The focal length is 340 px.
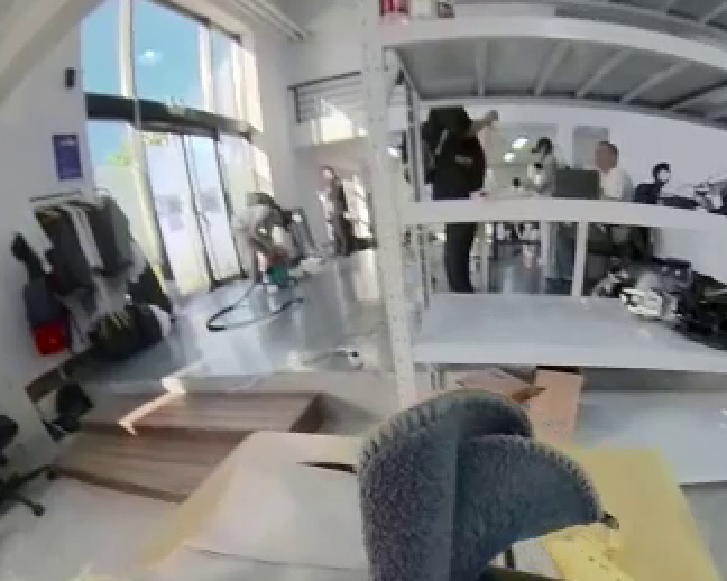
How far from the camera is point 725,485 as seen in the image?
69.9cm

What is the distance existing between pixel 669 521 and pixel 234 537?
0.408 meters

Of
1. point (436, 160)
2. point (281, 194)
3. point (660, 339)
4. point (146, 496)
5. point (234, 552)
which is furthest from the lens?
point (281, 194)

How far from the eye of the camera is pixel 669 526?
18.3cm

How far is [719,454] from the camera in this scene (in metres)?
0.778

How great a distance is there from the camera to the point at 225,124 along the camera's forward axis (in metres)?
5.554

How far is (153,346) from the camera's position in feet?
9.780

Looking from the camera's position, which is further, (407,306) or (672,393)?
(672,393)

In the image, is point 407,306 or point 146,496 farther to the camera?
point 146,496

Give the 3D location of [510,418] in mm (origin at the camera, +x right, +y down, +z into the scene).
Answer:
(37, 31, 76)

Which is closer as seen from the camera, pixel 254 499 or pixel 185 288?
pixel 254 499

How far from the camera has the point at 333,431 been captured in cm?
168.9

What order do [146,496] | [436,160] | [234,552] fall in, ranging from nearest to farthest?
[234,552] → [146,496] → [436,160]

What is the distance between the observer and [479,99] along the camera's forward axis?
1257 mm

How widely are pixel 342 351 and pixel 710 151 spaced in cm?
427.4

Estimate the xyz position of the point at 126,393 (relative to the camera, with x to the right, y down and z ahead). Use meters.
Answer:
(-1.774, 0.634, 2.276)

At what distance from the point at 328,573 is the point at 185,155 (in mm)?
5709

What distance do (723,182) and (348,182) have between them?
5.863 meters

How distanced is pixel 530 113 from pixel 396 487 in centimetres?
631.2

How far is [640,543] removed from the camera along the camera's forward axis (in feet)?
0.578

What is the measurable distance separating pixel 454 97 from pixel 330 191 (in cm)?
501.3

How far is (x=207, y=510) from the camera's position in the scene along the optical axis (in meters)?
0.364

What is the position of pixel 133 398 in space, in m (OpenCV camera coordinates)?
(-1.652, 0.642, 2.183)
